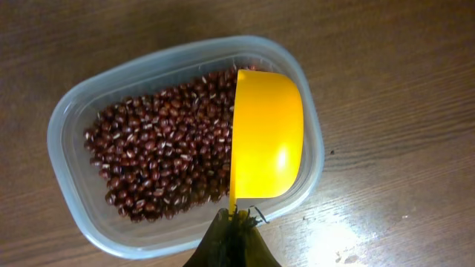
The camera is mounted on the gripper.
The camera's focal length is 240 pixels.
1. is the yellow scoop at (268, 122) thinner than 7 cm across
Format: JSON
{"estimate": true}
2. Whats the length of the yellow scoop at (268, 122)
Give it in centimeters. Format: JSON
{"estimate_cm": 5.6}
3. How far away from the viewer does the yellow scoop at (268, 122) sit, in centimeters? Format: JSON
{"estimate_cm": 9.5}
